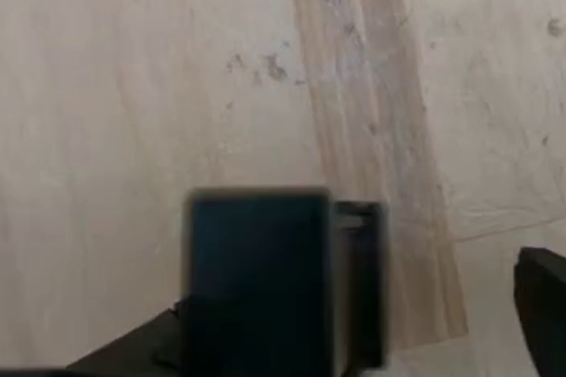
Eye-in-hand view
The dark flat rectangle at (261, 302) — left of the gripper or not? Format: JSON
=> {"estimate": true}
